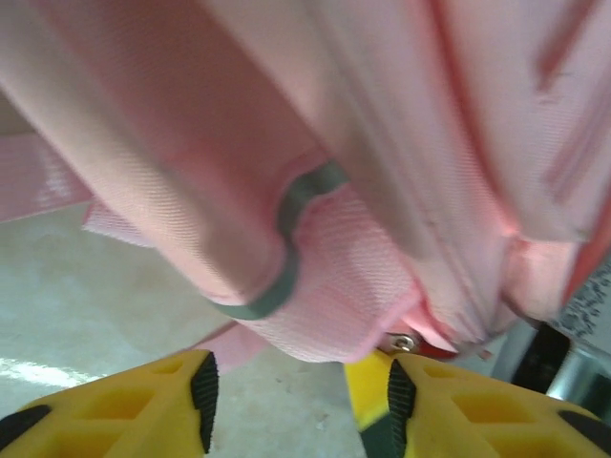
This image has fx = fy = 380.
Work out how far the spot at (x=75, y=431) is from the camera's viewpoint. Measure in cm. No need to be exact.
6 cm.
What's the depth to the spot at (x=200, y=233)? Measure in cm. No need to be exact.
8 cm.
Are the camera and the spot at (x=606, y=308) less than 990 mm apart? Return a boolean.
True
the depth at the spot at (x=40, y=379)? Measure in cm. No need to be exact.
14 cm.
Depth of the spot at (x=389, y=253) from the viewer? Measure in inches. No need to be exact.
5 in.
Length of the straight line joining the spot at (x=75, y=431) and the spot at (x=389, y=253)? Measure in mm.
98 mm.
